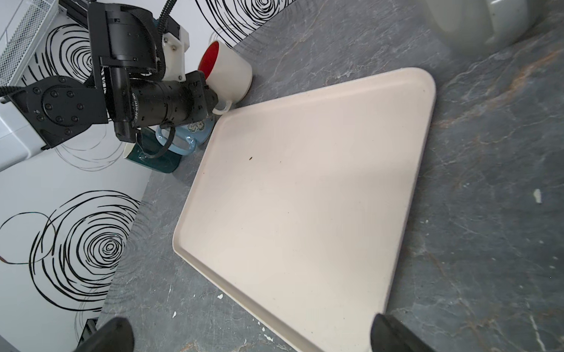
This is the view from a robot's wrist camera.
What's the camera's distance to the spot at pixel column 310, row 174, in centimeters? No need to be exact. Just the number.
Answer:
31
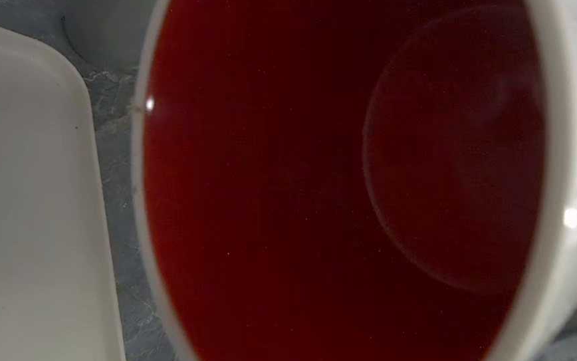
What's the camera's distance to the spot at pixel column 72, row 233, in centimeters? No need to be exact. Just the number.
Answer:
32
